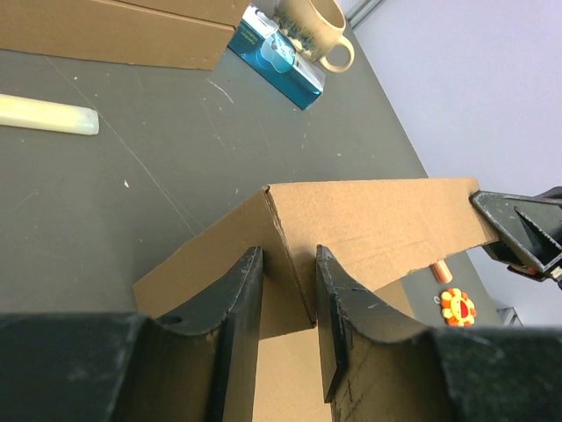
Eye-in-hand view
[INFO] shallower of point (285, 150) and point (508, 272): Point (285, 150)
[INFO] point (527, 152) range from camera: 0.623 m
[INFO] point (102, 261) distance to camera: 0.260 m
